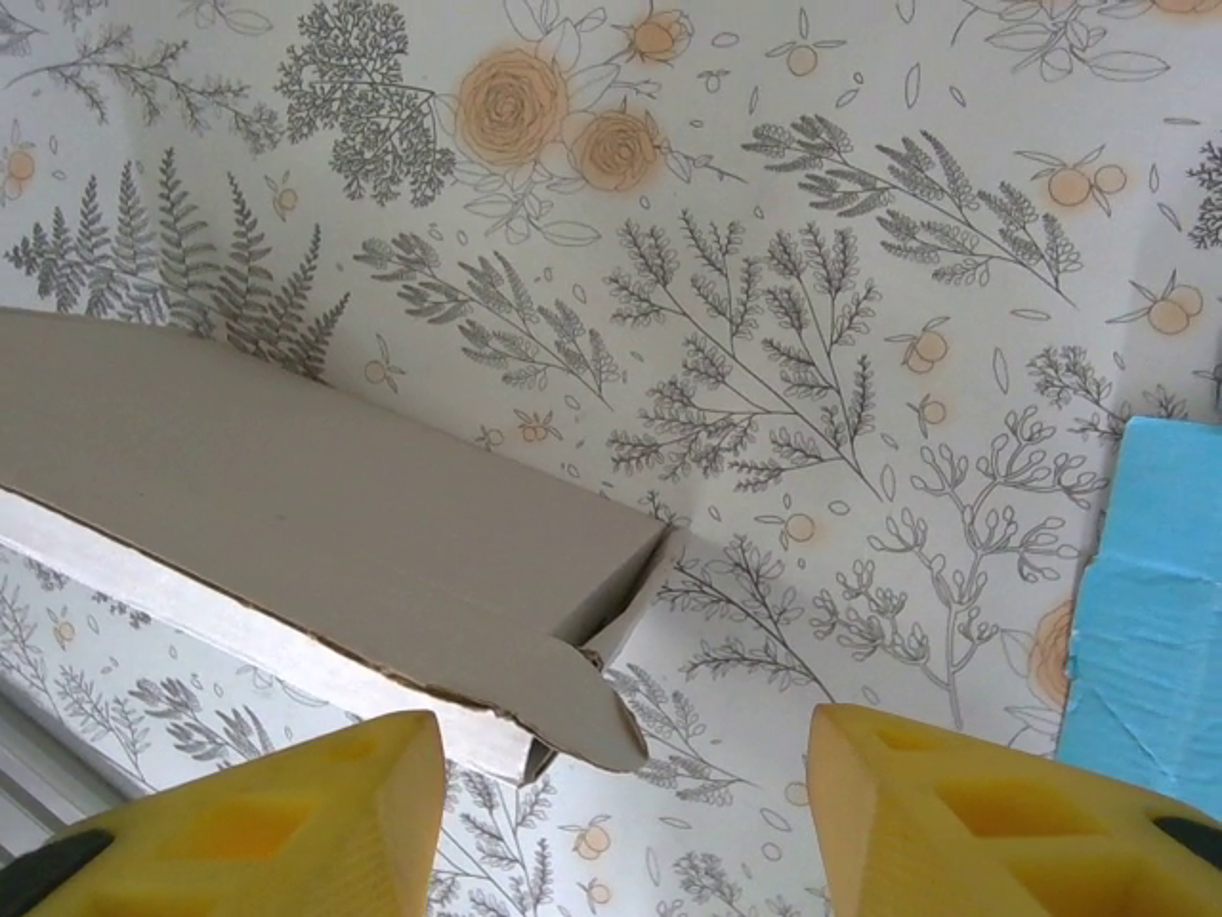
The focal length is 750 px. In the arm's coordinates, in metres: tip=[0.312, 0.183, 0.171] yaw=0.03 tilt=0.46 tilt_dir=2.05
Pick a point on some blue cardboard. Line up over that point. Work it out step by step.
Blue cardboard: at (1142, 715)
Where the gripper would land: (719, 552)
Gap right in the image ≈ 0.123 m
Gap up in the image ≈ -0.044 m
Image right, in the arm's axes = (cos(yaw), sin(yaw)) = (cos(0.03), sin(0.03)) = (1.000, 0.030)
Image up, in the arm's axes = (-sin(yaw), cos(yaw)) = (-0.030, 1.000)
Move = gap right · image right + gap up · image up = 0.123 · (1.000, 0.030) + (-0.044) · (-0.030, 1.000) = (0.124, -0.040) m
Target = tip + move = (0.312, 0.183) + (0.124, -0.040) = (0.436, 0.143) m
Length of the move = √(0.124² + (-0.040)²) = 0.130 m
Lined up to begin with (within 0.02 m)? 0.130 ≥ 0.02, so no
